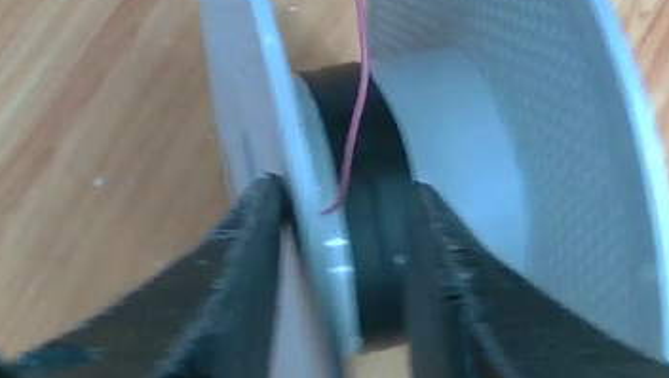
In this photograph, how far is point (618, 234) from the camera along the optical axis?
0.519 feet

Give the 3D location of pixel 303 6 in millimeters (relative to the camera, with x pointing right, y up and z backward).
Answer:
(-13, 79, -347)

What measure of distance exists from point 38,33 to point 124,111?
4.8 cm

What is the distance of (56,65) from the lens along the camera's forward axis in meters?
0.331

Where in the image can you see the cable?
[362, 33]

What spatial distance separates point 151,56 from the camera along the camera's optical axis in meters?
0.337

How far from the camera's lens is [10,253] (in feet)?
1.050

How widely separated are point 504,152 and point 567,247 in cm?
2.7

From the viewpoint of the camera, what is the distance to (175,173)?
1.089ft

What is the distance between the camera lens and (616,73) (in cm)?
15.1

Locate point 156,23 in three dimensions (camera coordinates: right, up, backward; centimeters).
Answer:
(-7.4, 6.9, -33.8)

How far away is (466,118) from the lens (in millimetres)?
191

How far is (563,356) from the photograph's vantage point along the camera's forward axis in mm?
77

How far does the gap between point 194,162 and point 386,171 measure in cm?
16.5
